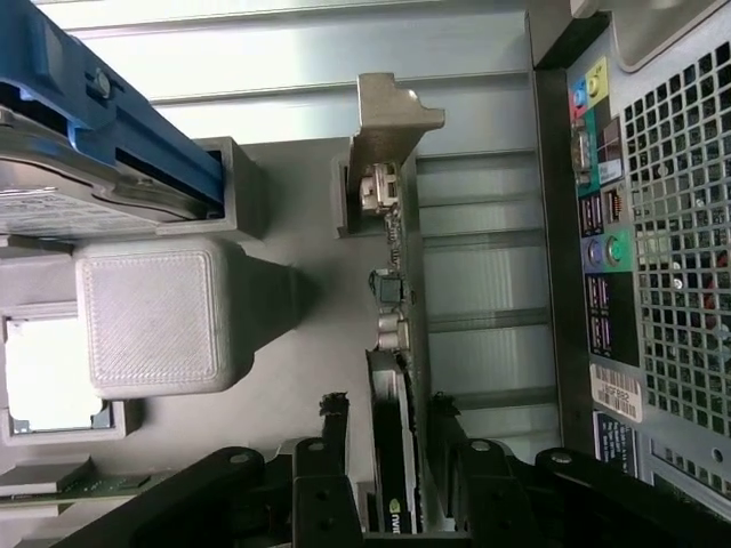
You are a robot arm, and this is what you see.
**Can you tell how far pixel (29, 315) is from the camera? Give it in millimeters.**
approximately 205mm

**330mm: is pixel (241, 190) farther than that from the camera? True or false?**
false

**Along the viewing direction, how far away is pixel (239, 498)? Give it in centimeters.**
approximately 9.3cm

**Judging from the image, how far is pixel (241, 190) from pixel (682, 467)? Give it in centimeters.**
approximately 20.5cm

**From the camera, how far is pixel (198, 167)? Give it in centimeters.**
approximately 15.6cm

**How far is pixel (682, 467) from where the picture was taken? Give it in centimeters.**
approximately 17.0cm

